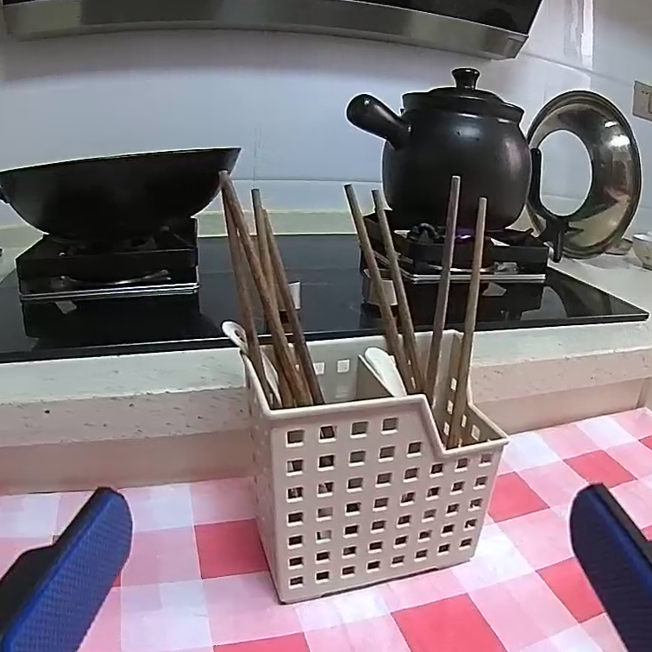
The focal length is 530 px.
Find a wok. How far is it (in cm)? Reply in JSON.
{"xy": [129, 194], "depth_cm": 49.7}
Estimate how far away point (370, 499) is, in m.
0.295
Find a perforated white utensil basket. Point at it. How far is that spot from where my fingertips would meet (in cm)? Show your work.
Where the fingertips would meet: pixel (349, 482), depth ≈ 13.1 cm
Perforated white utensil basket: pixel (364, 498), depth ≈ 29.3 cm
Forward = object depth - fingertip depth = 29.3 - 13.1 = 16.2 cm
Right of the fingertips ≈ 0.8 cm
Down from the fingertips ≈ 5.2 cm
Total distance = √(forward² + right² + down²) = √(16.2² + 0.8² + 5.2²) = 17.0 cm
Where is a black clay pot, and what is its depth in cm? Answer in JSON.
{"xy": [450, 132], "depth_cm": 62.8}
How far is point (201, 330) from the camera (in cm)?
47.1
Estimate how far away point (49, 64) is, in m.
0.716
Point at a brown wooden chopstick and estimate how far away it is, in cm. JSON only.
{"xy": [460, 380], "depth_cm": 35.2}
